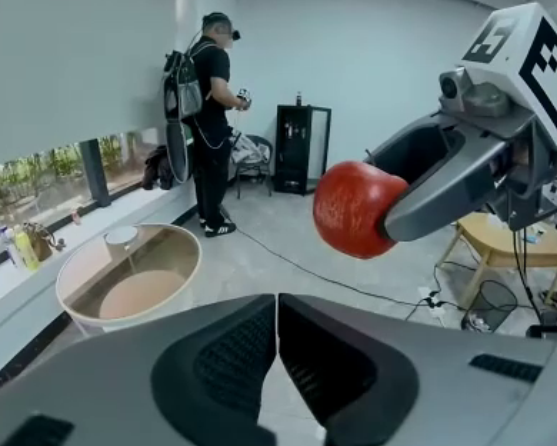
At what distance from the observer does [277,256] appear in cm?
170.3

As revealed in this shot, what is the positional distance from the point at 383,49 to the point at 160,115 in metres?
2.76

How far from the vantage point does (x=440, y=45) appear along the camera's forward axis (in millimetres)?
1852

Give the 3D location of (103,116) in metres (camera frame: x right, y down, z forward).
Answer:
(-1.213, -0.694, 1.124)

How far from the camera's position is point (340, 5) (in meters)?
1.88

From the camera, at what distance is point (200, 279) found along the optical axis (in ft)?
4.74

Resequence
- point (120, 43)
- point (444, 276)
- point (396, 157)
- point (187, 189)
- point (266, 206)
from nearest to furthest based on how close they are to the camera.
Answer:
point (396, 157) → point (120, 43) → point (444, 276) → point (187, 189) → point (266, 206)

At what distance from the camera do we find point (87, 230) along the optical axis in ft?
3.62

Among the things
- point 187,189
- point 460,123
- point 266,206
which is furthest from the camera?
point 266,206

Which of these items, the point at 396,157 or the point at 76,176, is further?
the point at 76,176

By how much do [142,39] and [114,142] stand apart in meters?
0.88

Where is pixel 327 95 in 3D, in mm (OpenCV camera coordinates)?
(652, -1649, 2462)

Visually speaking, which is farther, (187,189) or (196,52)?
(187,189)

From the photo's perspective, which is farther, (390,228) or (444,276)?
(444,276)

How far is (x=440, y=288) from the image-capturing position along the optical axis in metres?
1.36

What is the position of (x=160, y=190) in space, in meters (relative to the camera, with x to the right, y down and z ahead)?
(-1.029, -0.260, 1.729)

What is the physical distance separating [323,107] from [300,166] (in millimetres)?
800

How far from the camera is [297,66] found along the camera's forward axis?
2359 millimetres

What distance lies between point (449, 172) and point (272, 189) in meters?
2.81

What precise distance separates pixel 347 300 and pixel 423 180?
1.37m

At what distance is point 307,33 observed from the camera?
2139mm

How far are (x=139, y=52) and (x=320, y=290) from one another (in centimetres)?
225.3

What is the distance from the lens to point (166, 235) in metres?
1.12
